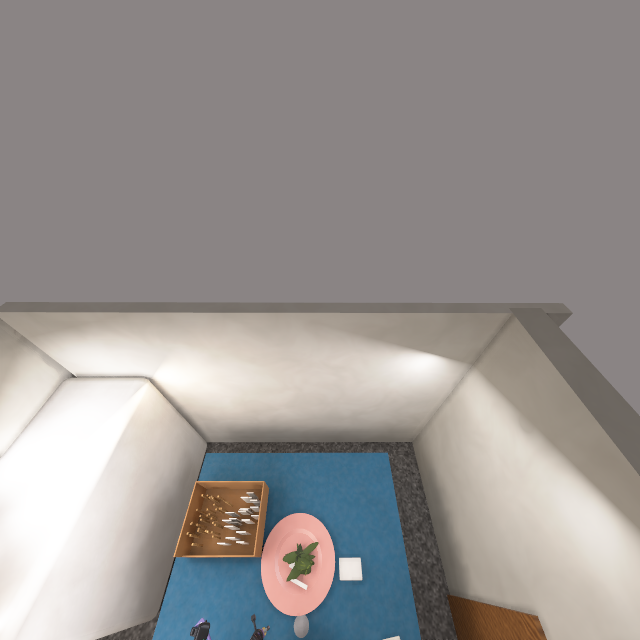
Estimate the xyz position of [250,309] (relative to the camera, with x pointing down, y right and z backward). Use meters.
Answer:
(-0.070, -0.461, -1.651)

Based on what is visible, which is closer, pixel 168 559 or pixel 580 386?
pixel 580 386

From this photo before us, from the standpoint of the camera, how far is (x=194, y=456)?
2956 millimetres

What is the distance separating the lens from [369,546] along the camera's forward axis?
2101 millimetres

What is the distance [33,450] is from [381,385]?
2.645 m

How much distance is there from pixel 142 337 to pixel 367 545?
2.472 metres

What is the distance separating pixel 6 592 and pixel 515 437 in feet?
9.696

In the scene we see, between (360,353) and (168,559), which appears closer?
(360,353)

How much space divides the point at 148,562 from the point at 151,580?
20.1 cm

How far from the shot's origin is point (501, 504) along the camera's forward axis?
173.9 cm

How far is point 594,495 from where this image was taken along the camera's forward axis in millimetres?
1154

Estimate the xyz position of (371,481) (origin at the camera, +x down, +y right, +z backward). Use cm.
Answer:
(157.6, 50.2, -242.9)

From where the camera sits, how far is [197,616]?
72.06 inches

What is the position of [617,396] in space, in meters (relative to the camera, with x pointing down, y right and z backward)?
(0.378, 1.470, -1.230)

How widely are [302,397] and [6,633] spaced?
1.982m

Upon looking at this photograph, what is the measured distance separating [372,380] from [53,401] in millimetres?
2612

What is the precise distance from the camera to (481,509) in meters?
1.952

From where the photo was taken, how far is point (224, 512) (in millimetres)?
2244

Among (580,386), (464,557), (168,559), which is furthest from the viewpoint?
(168,559)

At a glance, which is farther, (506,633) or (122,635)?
(122,635)

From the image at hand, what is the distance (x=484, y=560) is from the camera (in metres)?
1.916

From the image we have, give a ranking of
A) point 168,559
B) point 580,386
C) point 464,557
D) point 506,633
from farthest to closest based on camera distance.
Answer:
point 168,559 → point 464,557 → point 506,633 → point 580,386

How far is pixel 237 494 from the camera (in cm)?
233.8
